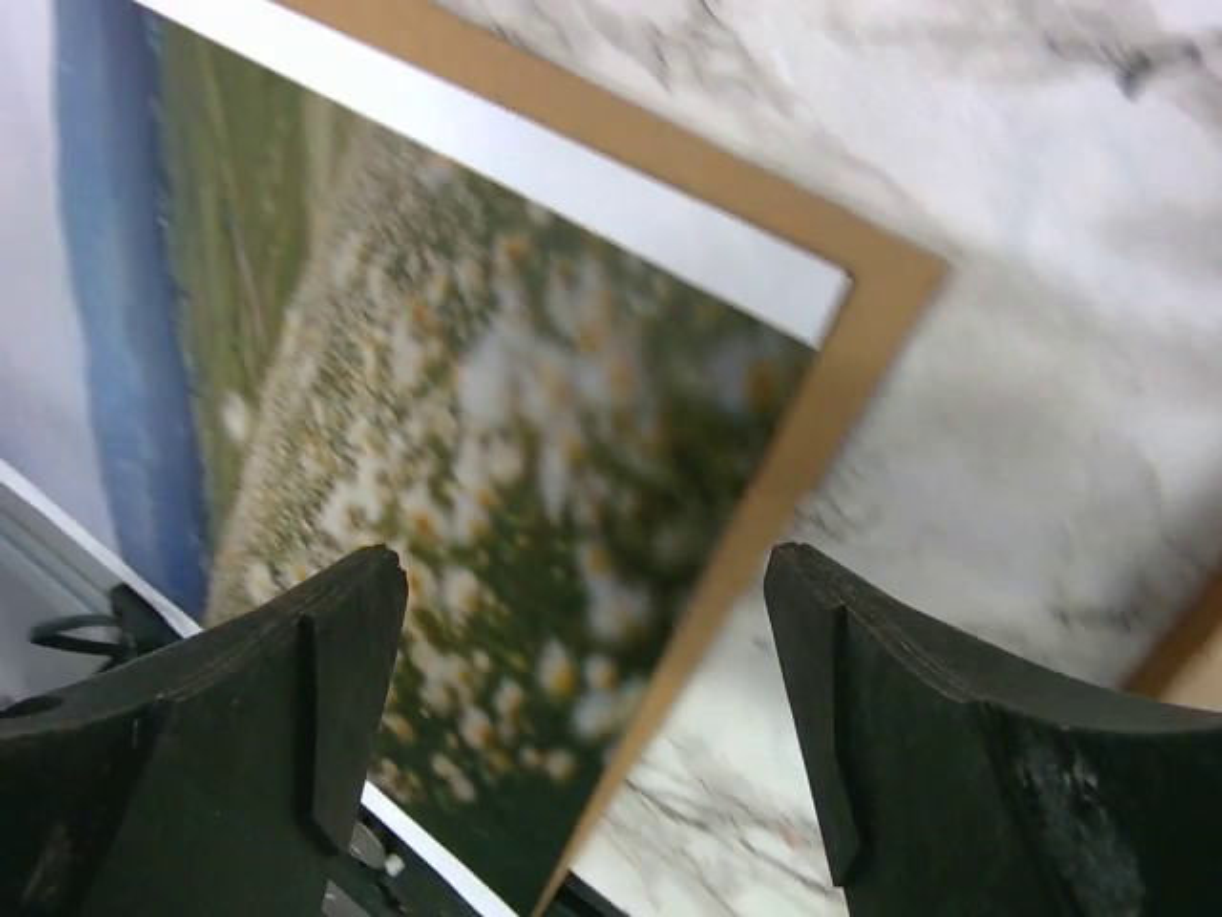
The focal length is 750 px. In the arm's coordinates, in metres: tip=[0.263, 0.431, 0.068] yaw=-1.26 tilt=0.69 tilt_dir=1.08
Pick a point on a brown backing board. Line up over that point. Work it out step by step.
Brown backing board: pixel (898, 276)
Where the gripper would land: (680, 482)
Error right in the image ≈ 0.044 m
Error up in the image ≈ 0.053 m
Image right, in the arm's axes = (cos(yaw), sin(yaw)) = (cos(-1.26), sin(-1.26)) = (0.306, -0.952)
Image up, in the arm's axes = (-sin(yaw), cos(yaw)) = (0.952, 0.306)
Move = error right × image right + error up × image up = 0.044 × (0.306, -0.952) + 0.053 × (0.952, 0.306) = (0.064, -0.026) m
New position = tip + move = (0.263, 0.431) + (0.064, -0.026) = (0.327, 0.405) m
Length of the move = √(0.064² + (-0.026)²) = 0.069 m
Lined up before the move (within 0.02 m)? 0.069 ≥ 0.02, so no
